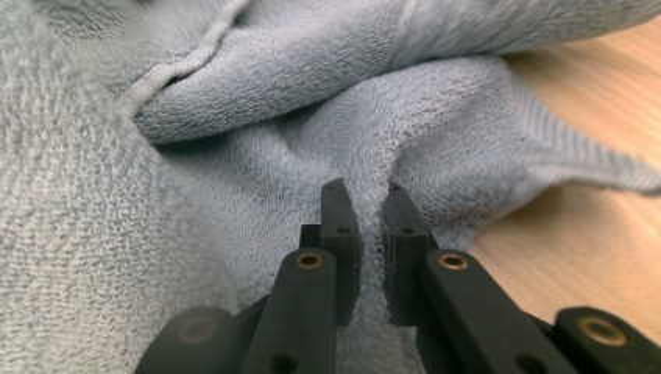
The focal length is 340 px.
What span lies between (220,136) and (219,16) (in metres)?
0.076

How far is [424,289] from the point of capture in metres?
0.068

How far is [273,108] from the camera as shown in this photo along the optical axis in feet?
0.394

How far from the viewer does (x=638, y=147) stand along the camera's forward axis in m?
0.124

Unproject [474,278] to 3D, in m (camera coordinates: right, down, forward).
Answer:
(0.027, 0.017, 0.063)

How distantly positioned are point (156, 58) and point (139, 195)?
8.9 cm

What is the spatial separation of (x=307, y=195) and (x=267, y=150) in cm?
2.7

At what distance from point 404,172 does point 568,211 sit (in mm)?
60

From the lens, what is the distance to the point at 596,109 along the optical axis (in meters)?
0.133

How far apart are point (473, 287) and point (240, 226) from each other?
7.4 cm

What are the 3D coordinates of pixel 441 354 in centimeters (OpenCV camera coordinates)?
(2.1, 3.2, 6.3)

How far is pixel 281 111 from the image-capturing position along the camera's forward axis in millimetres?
124

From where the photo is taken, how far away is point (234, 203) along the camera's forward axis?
0.385ft

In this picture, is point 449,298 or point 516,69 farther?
point 516,69

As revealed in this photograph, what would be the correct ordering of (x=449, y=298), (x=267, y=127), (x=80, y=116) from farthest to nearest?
(x=267, y=127) > (x=80, y=116) > (x=449, y=298)

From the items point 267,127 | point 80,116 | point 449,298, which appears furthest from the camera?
point 267,127

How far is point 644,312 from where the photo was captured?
10.0cm

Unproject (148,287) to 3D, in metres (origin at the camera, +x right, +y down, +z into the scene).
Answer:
(-0.049, 0.027, 0.091)

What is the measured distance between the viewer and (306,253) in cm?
7.2

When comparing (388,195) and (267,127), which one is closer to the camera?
(388,195)

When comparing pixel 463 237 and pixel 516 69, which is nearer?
pixel 463 237

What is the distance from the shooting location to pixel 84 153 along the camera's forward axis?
86mm

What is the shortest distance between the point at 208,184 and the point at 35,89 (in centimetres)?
5.6
